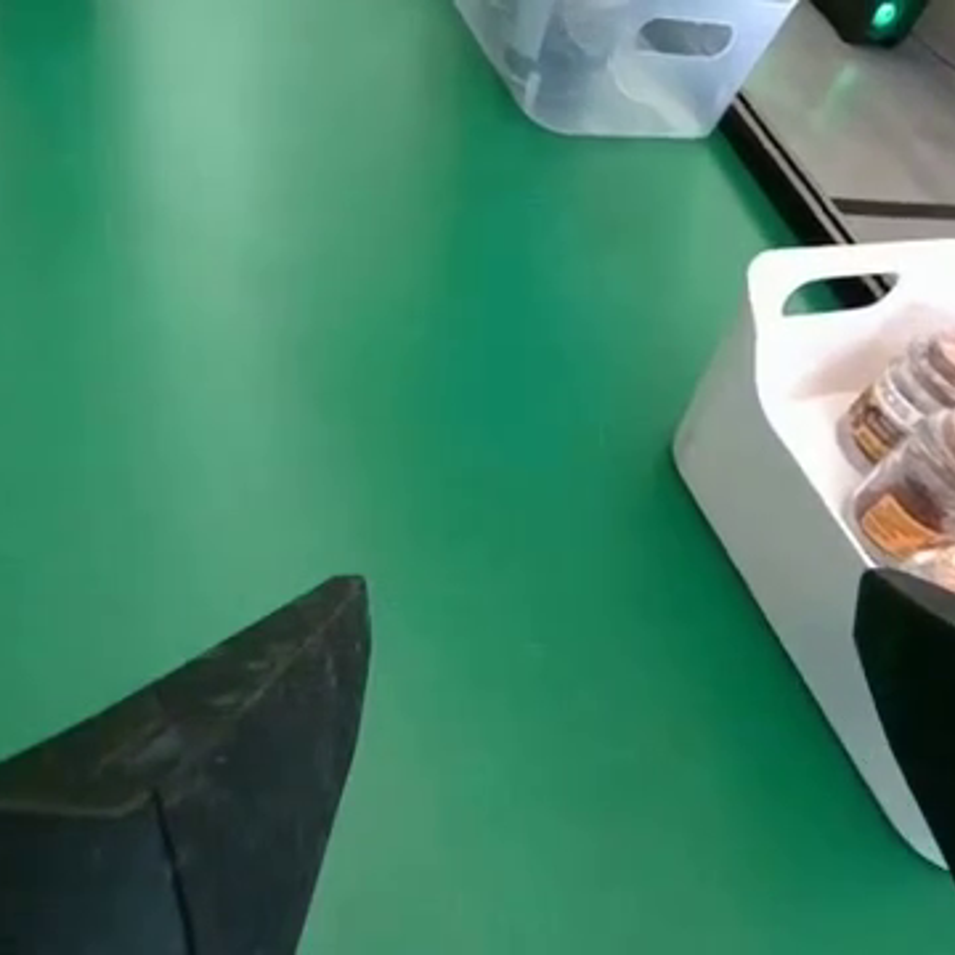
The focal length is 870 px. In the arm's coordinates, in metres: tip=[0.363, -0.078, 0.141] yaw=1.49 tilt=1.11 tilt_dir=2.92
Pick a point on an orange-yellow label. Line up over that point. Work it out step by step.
Orange-yellow label: at (900, 526)
Spot straight below the gripper: (411, 926)
Error right in the image ≈ 0.160 m
Error up in the image ≈ 0.137 m
Image right, in the arm's axes = (cos(yaw), sin(yaw)) = (cos(1.49), sin(1.49)) = (0.081, 0.997)
Image up, in the arm's axes = (-sin(yaw), cos(yaw)) = (-0.997, 0.081)
Move = error right × image right + error up × image up = 0.160 × (0.081, 0.997) + 0.137 × (-0.997, 0.081) = (-0.124, 0.171) m
Goal = tip + move = (0.363, -0.078) + (-0.124, 0.171) = (0.239, 0.093) m
Length of the move = √((-0.124)² + 0.171²) = 0.211 m
Already lined up (within 0.02 m)? 0.211 ≥ 0.02, so no
